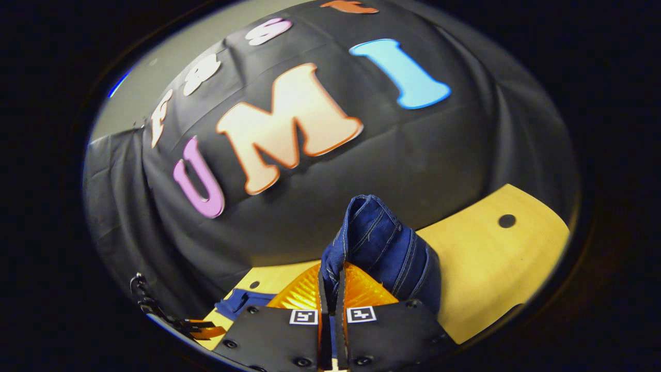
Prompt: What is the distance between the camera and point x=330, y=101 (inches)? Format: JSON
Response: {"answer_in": 13.8}

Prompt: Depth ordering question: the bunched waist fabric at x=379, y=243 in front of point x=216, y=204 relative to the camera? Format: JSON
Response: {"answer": true}

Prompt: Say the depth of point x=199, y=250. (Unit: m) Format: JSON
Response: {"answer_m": 0.529}

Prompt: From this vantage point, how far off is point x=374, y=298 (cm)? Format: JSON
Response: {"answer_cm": 7.7}

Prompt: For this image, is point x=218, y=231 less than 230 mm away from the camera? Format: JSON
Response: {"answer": false}

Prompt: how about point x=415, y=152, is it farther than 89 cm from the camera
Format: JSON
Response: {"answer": false}

